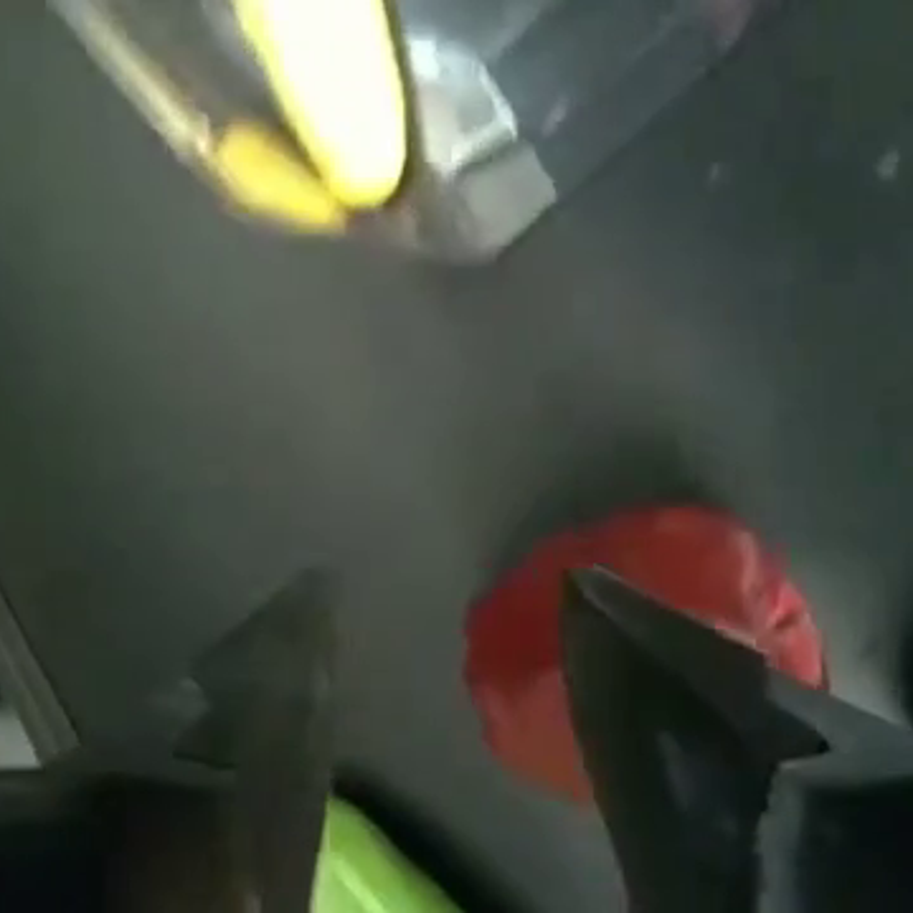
Prompt: Would moving the gripper 100mm in its pointing direction leave it still before the red apple at (x=668, y=564)? Answer yes or no.
Response: no

Prompt: Where's the red apple at (x=668, y=564) relative to the claw, left or right?
Response: right

